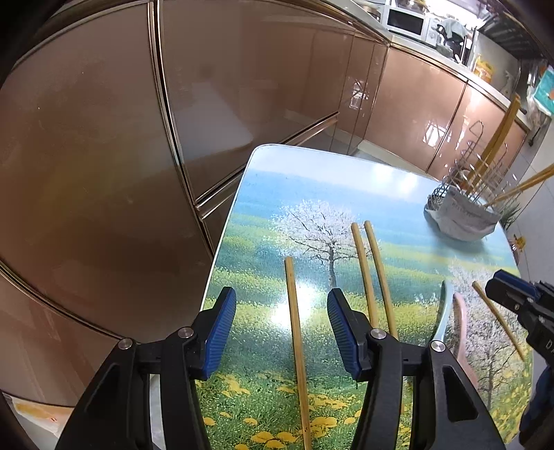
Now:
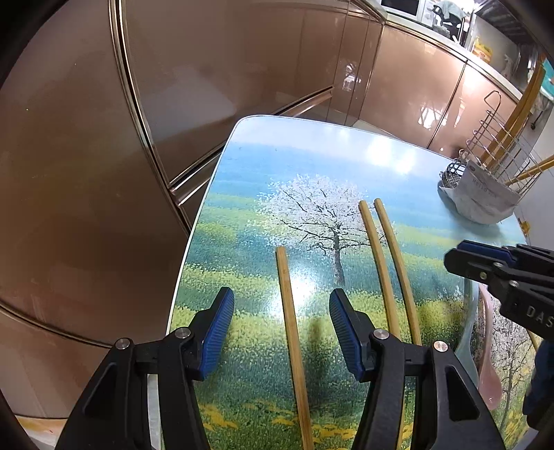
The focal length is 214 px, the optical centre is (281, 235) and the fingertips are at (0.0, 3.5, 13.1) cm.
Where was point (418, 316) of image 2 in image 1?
[395, 315]
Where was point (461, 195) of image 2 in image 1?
[442, 217]
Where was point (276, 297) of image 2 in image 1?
[284, 294]
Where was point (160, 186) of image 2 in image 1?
[187, 202]
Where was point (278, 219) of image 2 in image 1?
[287, 236]
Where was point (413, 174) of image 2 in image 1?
[403, 200]
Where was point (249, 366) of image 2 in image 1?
[262, 344]
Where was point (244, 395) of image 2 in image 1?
[257, 366]
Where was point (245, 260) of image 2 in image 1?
[261, 266]
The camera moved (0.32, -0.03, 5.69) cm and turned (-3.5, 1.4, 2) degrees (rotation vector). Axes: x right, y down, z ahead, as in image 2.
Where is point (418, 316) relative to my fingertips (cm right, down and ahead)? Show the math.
Match in image 1: (395, 315)
Lens distortion: too large to triangulate
Estimated depth ≈ 14.7 cm
Right of the camera ≈ 11.8 cm
Down from the camera ≈ 7.0 cm
Offset = (right, down, depth) - fingertips = (11.8, 7.0, 14.7) - (0.0, 3.5, 13.1) = (11.8, 3.5, 1.6) cm
Between the fingers? no
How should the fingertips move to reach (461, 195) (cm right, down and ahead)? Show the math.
Match in image 1: (442, 217)
Lens distortion: too large to triangulate
Estimated depth ≈ 19.7 cm
Right of the camera ≈ 23.0 cm
Down from the camera ≈ -5.2 cm
Offset = (right, down, depth) - fingertips = (23.0, -5.2, 19.7) - (0.0, 3.5, 13.1) = (23.0, -8.7, 6.6) cm
Between the fingers? no
